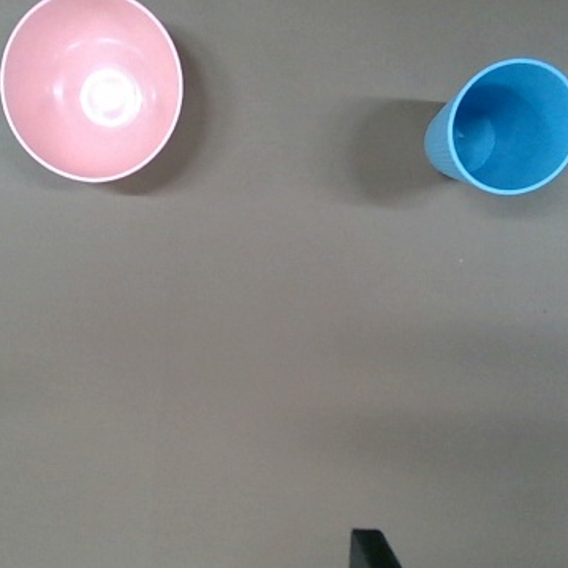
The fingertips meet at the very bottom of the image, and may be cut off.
Question: how far is the pink bowl at (90, 64) off the gripper centerline, left or right? Reply in plain English.
Answer: Maybe 0.086 meters left.

Question: If the end effector travels 0.82 meters straight along where it's pointed, does it stop short of the pink bowl at (90, 64)?
Answer: No

Question: Going by the picture from the wrist, should the gripper shift up or shift down to point at the pink bowl at (90, 64)? Reply in plain English.
Answer: Shift up.

